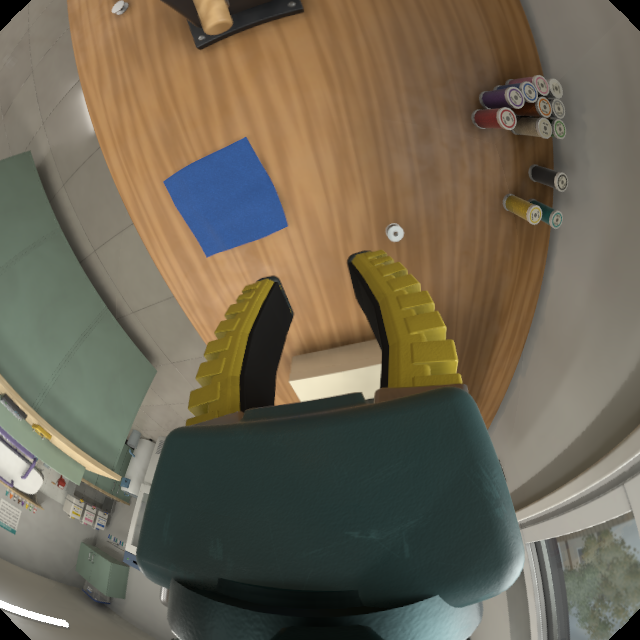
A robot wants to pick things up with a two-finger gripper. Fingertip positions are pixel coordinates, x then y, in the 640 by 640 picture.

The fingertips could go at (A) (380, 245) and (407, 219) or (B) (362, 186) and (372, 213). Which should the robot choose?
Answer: A

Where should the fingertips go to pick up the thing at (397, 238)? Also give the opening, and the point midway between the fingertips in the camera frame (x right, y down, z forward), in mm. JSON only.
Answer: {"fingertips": [[380, 241], [406, 221]], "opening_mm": 41, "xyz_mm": [89, -107, 294]}

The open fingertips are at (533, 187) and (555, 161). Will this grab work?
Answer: Yes

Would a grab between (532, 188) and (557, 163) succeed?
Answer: Yes

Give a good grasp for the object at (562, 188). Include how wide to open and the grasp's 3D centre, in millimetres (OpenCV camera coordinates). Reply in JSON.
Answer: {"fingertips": [[543, 192], [548, 159]], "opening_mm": 46, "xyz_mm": [290, -184, 206]}

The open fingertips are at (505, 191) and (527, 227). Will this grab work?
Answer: Yes

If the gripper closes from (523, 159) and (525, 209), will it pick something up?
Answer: No

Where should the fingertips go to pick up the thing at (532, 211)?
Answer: [[514, 223], [525, 191]]

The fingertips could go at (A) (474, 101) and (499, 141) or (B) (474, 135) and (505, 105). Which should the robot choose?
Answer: A

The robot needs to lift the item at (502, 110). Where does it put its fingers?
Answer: [[471, 98], [507, 140]]

